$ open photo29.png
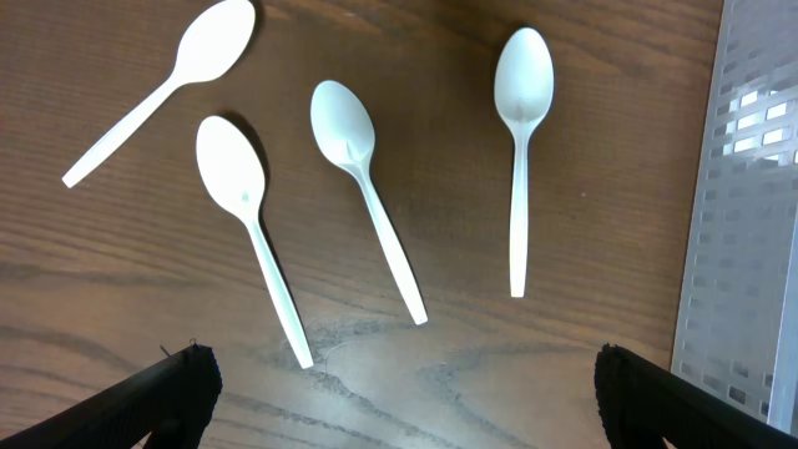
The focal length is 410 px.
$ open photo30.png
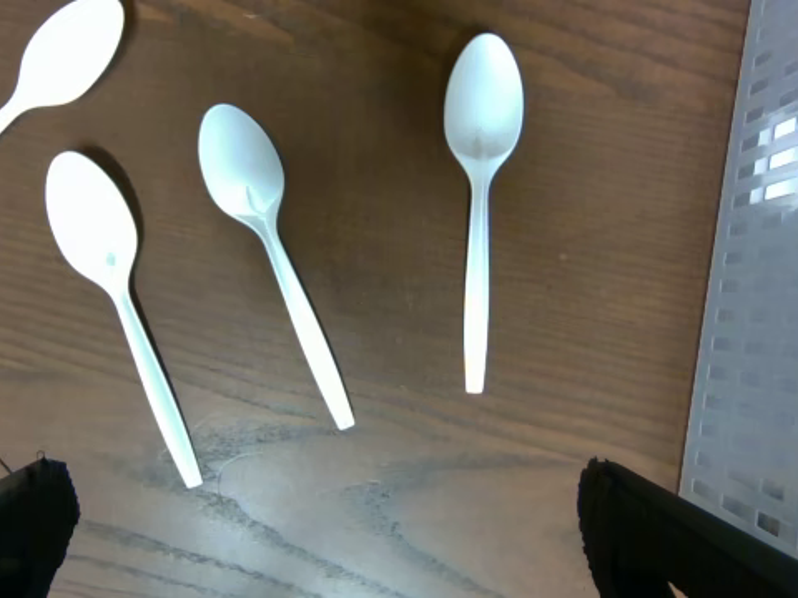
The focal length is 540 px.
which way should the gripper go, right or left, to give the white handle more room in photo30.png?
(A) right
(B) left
A
